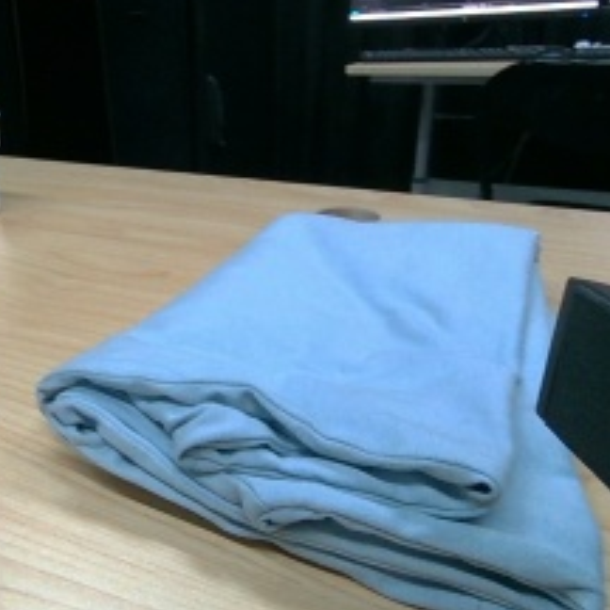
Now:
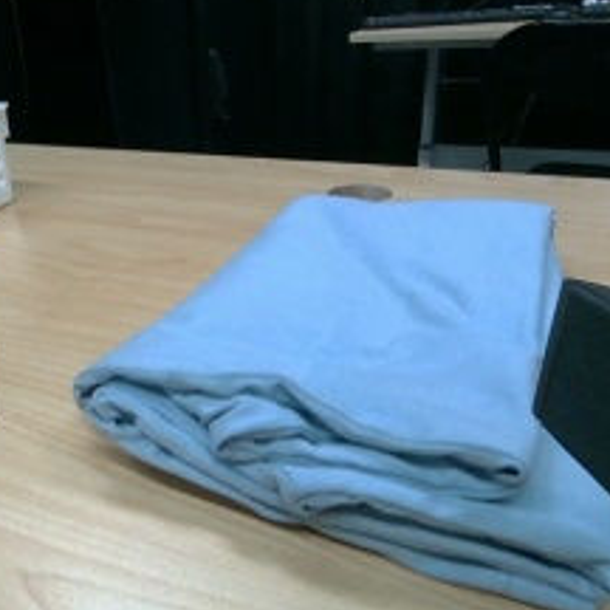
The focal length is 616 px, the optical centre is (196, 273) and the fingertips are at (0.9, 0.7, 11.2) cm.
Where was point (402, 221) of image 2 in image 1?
[387, 241]
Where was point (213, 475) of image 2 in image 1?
[174, 486]
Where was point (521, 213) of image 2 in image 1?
[506, 236]
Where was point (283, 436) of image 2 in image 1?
[249, 446]
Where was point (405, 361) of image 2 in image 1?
[381, 376]
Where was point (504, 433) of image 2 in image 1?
[477, 449]
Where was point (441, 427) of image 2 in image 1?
[413, 442]
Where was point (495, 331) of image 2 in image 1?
[474, 350]
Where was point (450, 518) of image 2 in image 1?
[418, 537]
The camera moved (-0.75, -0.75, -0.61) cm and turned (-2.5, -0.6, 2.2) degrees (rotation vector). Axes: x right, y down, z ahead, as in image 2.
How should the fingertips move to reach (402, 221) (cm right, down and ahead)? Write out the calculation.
In image 1: (387, 241)
Lens distortion: small
With the camera's turn undone = (387, 241) rotated by (2.5, 0.6, -2.2) degrees = (393, 206)
Parallax in y = 206 - 221 = -15 px
Pixels from centre = 206 - 273 = -67 px
Depth = (focal length * move down - pixels from centre * move ahead) / parallax = (616 * (-0.75) - (-67) * (-0.61)) / (-15) = (-462 - 40.87) / (-15) = -502.87 / (-15) = 33.5 cm
Right of the camera = (x - centre x) * depth / focal length = (402 - 196) * 33.5 / 616 = 11.2 cm
Down from the camera = (y - centre y) * depth / focal length = (221 - 273) * 33.5 / 616 = -2.8 cm
Offset = (right, down, depth) - fingertips = (11.2, -2.8, 33.5) - (0.9, 0.7, 11.2) = (10.3, -3.5, 22.3) cm
Between the fingers? no
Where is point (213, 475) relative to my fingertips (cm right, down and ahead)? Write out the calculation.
In image 1: (174, 486)
Lens distortion: small
With the camera's turn undone = (174, 486) rotated by (2.5, 0.6, -2.2) degrees = (188, 457)
Parallax in x = 188 - 213 = -25 px
Pixels from centre = 188 - 196 = -8 px
Depth = (focal length * move right - pixels from centre * move ahead) / parallax = (616 * (-0.75) - (-8) * (-0.61)) / (-25) = (-462 - 4.88) / (-25) = -466.88 / (-25) = 18.7 cm
Right of the camera = (x - centre x) * depth / focal length = (213 - 196) * 18.7 / 616 = 0.5 cm
Down from the camera = (y - centre y) * depth / focal length = (475 - 273) * 18.7 / 616 = 6.1 cm
Offset = (right, down, depth) - fingertips = (0.5, 6.1, 18.7) - (0.9, 0.7, 11.2) = (-0.4, 5.4, 7.5) cm
Between the fingers? no
